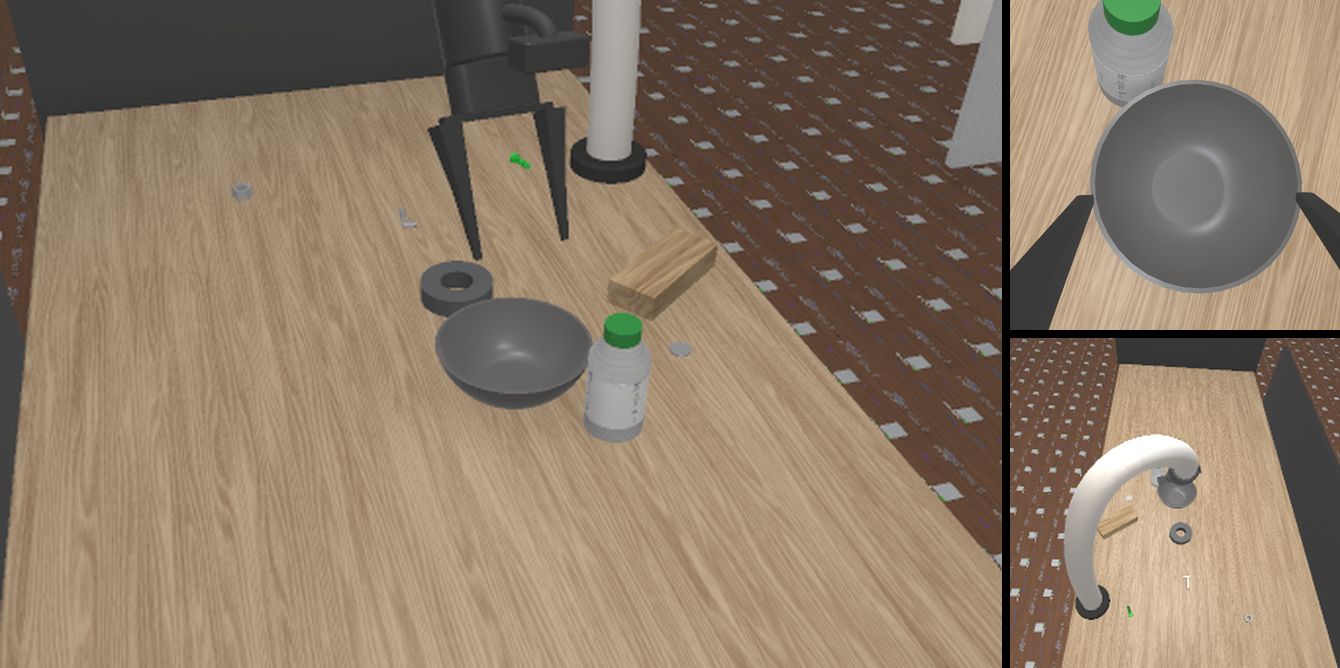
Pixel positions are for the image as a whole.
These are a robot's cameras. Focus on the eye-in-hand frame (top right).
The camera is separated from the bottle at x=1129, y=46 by 7.8 in.
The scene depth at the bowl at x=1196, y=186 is 10.7 in.
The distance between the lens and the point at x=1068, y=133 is 10.6 in.
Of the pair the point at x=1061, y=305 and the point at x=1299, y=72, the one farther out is the point at x=1299, y=72.
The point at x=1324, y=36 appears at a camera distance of 12.3 in.
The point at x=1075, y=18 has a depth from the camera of 11.3 in.
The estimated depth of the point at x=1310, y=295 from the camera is 10.7 in.
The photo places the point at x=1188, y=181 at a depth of 10.7 in.
